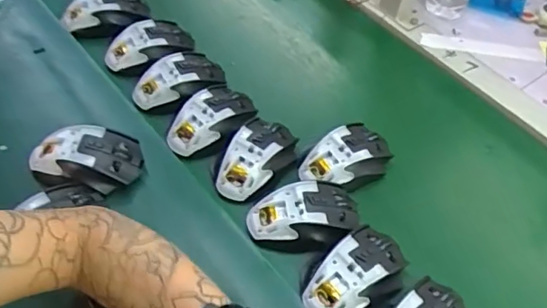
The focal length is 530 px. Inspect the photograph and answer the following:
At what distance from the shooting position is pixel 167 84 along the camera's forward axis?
66.2 centimetres

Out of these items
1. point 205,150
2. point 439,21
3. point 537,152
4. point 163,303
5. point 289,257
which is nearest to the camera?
point 163,303

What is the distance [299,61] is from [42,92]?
0.34 metres

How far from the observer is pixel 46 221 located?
39.5 cm

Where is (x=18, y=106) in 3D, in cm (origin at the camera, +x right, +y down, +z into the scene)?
(-30.9, -5.8, 64.6)

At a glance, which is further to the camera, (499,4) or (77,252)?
(499,4)

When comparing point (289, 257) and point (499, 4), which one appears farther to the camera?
point (499, 4)

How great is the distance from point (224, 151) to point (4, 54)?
335 mm

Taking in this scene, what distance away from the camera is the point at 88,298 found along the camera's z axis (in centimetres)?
46.2

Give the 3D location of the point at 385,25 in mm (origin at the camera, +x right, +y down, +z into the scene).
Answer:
(175, -202, 838)

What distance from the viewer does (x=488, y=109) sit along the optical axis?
714mm

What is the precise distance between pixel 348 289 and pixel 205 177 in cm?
20.8

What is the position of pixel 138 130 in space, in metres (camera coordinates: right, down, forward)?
(-0.159, -0.028, 0.632)

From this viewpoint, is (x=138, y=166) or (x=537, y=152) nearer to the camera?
(x=138, y=166)

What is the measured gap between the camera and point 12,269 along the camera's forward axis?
1.152 ft

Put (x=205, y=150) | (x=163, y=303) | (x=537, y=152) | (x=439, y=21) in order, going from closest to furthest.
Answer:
(x=163, y=303)
(x=205, y=150)
(x=537, y=152)
(x=439, y=21)

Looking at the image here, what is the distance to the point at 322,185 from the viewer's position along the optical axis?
0.57 metres

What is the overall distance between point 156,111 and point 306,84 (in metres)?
0.22

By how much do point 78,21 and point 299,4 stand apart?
35.2 cm

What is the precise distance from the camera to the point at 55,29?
0.74 meters

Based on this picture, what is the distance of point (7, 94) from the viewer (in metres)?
0.66

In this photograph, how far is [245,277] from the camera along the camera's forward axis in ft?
1.86

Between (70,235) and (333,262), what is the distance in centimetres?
24.6
